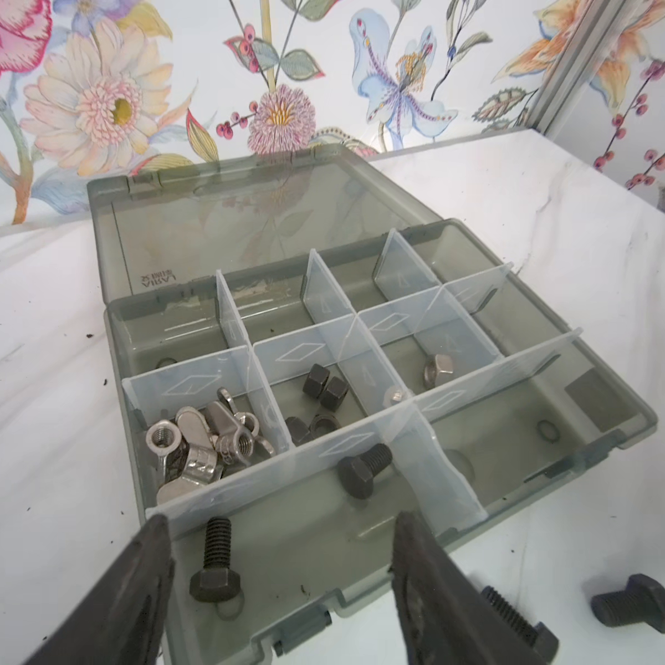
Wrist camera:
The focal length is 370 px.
Determine if the end effector, advanced 20 centimeters along its pointing direction, would still be short of the threaded shank at pixel [216, 536]. Write 1 for yes and 0 for no.
Answer:
0
Are my finger tips less than 10 centimeters off from the silver nut at pixel [441, 363]? Write 1 for yes and 0 for no.
Answer:
0
From the tips of the fingers, how far is it to the short black hex-head screw at pixel [645, 603]?
Answer:
23.7 centimeters
Does the threaded shank at pixel [216, 536] appear on the left or right relative to the tool tip?
Answer:
left
